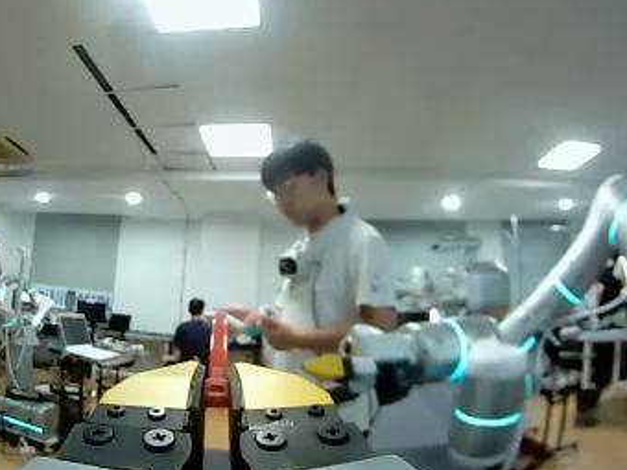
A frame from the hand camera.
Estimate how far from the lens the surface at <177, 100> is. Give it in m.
2.71
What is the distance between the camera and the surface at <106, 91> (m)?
2.45
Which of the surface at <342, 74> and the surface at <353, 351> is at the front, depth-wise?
surface at <353, 351>
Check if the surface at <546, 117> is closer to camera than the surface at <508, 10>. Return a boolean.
False
